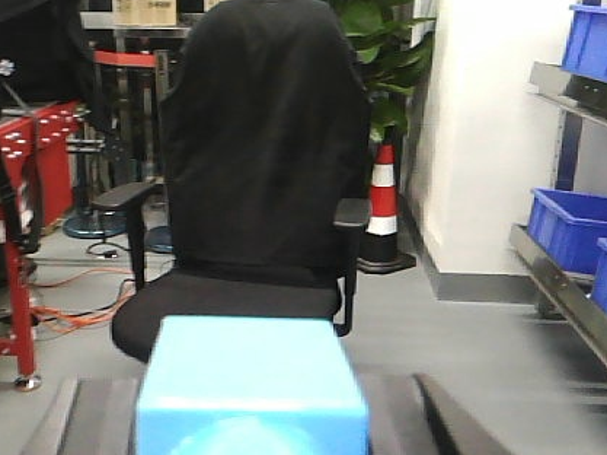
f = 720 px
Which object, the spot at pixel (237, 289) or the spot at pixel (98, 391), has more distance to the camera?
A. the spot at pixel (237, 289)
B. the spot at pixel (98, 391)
A
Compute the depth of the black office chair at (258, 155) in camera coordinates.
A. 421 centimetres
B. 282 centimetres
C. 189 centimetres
C
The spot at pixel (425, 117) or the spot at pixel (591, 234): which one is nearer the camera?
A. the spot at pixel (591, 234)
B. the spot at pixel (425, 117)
A
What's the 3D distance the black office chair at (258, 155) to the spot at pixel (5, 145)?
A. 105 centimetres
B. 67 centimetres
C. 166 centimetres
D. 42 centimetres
B
